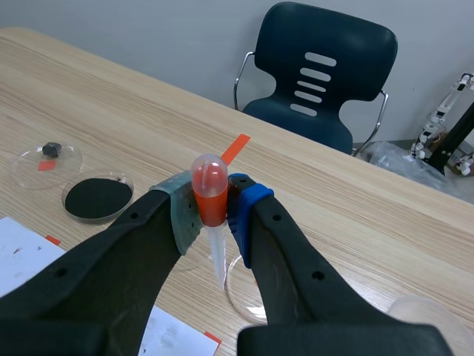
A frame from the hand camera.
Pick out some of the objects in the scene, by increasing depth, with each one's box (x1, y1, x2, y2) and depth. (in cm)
- clear petri dish: [387, 296, 474, 356]; 25.6 cm
- white paper sheet: [0, 217, 218, 356]; 32.4 cm
- clear petri dish: [227, 256, 267, 324]; 33.0 cm
- clear petri dish: [173, 228, 211, 272]; 35.5 cm
- black powder: [64, 178, 133, 219]; 38.5 cm
- clear petri dish: [61, 169, 134, 224]; 38.8 cm
- clear petri dish: [10, 143, 82, 189]; 40.8 cm
- orange tape strip: [37, 160, 56, 171]; 41.5 cm
- black rock: [42, 142, 61, 158]; 41.7 cm
- orange tape strip: [221, 134, 250, 166]; 49.1 cm
- dark green chair: [234, 2, 398, 154]; 100.0 cm
- clear plastic bag: [367, 142, 463, 199]; 161.1 cm

